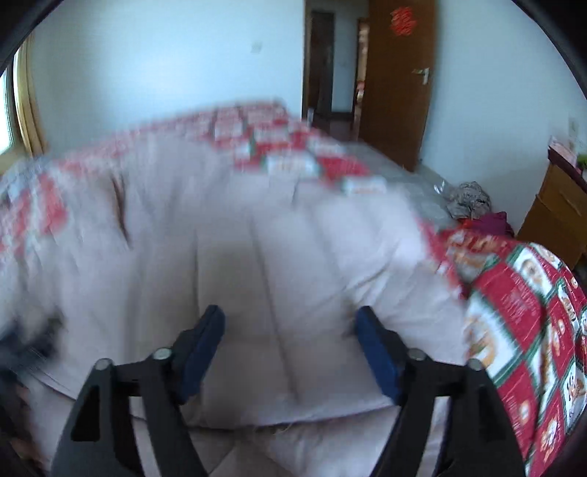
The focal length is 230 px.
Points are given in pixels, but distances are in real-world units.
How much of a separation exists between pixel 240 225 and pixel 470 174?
5.771ft

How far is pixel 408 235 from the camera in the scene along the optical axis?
0.150 m

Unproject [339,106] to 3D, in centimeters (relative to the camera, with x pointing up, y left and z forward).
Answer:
(228.8, -82.2, 301.2)

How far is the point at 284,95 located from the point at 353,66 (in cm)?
215.7

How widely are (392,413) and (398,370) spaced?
5.9 cm

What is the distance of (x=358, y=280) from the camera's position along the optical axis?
0.137 meters

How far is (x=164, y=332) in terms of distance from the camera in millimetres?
109

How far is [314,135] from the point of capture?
1.413ft

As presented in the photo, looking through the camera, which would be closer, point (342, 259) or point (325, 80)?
point (342, 259)

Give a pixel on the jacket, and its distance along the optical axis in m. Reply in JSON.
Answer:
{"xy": [279, 257], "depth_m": 0.152}

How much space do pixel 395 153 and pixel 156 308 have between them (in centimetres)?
224.2

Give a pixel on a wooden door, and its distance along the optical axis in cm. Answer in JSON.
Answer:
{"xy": [400, 73], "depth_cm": 136.4}

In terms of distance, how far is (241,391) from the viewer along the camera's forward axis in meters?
0.092

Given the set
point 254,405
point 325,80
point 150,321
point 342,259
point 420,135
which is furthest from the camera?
point 325,80

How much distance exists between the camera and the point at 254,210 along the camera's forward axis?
196mm

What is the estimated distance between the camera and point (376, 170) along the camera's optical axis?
164.2 cm

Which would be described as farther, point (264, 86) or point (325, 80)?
point (325, 80)

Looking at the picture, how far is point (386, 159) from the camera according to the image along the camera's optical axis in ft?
6.052

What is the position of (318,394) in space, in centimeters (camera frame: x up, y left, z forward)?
(-7.0, -1.5, 9.1)
